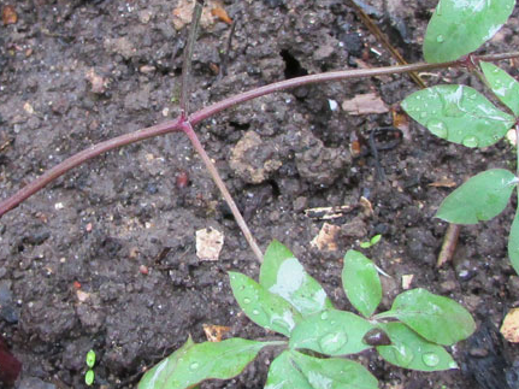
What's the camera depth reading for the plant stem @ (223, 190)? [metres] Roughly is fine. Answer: 0.38 meters
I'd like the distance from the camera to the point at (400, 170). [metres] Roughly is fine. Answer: 0.46 meters
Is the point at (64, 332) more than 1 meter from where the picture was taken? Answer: no
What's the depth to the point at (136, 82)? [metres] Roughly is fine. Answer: 0.48 meters
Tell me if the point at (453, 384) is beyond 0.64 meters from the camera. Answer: no
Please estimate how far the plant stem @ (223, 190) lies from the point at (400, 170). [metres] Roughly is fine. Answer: 0.11 meters
